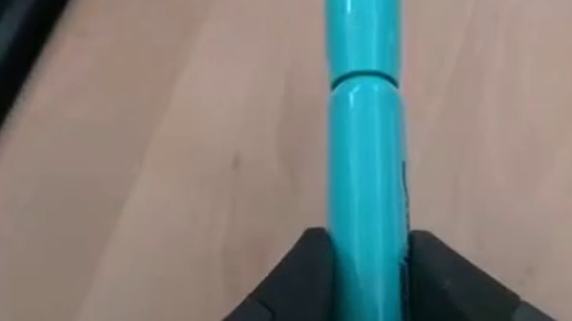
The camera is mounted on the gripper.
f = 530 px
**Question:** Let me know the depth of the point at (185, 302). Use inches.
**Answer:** 6.0 inches

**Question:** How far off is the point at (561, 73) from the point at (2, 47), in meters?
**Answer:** 0.185 meters

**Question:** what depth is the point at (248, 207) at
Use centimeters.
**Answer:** 16.2 centimeters

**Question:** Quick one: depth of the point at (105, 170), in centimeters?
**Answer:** 16.8 centimeters

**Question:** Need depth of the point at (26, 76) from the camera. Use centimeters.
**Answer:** 18.0 centimeters

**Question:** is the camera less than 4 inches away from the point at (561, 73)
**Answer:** no

